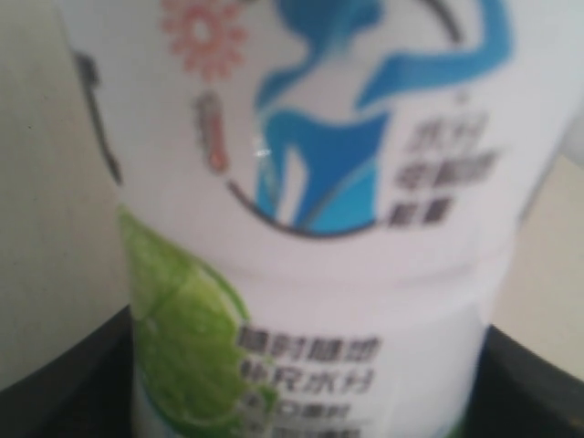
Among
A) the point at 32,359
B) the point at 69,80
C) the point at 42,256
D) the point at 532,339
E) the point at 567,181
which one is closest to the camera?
the point at 32,359

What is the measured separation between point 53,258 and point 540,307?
0.655 feet

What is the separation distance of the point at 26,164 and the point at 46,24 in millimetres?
120

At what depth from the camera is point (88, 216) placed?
0.560 feet

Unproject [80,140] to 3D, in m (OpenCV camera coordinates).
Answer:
(-0.092, -0.027, 0.199)

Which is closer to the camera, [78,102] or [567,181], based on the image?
[78,102]

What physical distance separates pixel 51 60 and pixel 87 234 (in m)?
0.12

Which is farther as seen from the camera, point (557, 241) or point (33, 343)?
point (557, 241)

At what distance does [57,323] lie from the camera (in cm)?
14.0

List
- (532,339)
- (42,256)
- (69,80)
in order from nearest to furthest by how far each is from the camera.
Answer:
(42,256) → (532,339) → (69,80)

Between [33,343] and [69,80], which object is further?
[69,80]

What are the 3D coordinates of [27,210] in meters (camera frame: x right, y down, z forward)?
(-0.096, 0.003, 0.166)

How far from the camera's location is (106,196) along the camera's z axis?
18.0 centimetres

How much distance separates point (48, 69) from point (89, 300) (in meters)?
0.14

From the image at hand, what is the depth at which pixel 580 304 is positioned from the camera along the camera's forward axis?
8.29 inches

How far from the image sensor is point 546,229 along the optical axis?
247mm

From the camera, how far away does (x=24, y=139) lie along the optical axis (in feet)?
0.62

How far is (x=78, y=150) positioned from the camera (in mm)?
194

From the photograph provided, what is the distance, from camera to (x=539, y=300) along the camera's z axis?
205 mm

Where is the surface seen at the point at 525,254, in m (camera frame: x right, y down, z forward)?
(0.117, 0.026, 0.226)

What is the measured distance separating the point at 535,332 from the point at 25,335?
0.623 feet

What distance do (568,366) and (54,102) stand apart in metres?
0.25

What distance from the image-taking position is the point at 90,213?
17.2cm
